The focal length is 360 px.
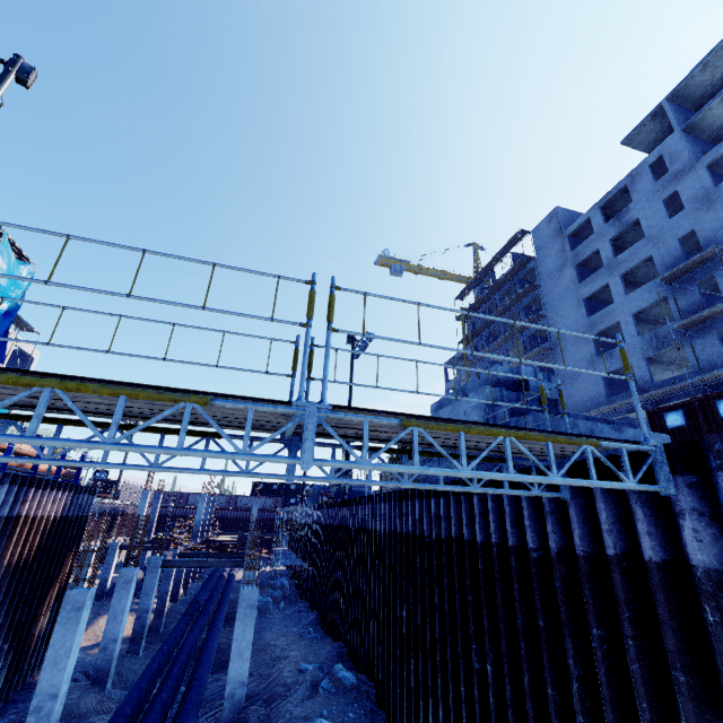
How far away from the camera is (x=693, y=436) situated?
1778 cm

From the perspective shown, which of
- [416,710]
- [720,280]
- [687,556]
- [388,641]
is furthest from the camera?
[720,280]

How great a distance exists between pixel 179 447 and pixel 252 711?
42.9 feet

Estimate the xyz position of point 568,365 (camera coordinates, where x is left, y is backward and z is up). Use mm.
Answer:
(-20644, -36000, -394)

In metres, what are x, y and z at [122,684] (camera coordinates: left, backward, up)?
(10.50, -15.88, -14.17)

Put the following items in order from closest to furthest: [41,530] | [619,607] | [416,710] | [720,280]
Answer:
[619,607] → [416,710] → [41,530] → [720,280]

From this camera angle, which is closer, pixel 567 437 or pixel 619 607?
pixel 567 437

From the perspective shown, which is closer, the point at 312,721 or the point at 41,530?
the point at 312,721

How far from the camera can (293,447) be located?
4.42 metres

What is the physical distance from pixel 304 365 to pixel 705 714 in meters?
5.13

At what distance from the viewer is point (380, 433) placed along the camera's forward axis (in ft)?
14.0

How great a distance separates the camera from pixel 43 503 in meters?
13.1

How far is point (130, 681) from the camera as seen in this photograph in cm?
1625

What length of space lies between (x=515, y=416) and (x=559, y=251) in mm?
38964

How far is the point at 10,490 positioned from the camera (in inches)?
445

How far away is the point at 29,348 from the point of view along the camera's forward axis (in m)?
31.0

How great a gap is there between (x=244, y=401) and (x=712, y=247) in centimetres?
3251

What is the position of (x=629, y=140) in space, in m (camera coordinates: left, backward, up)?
(-24.91, -33.56, 20.50)

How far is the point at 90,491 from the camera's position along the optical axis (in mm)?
16781

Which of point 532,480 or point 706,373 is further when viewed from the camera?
point 706,373

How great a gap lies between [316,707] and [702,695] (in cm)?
1058

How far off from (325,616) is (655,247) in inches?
1398

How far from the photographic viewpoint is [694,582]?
12.3 feet
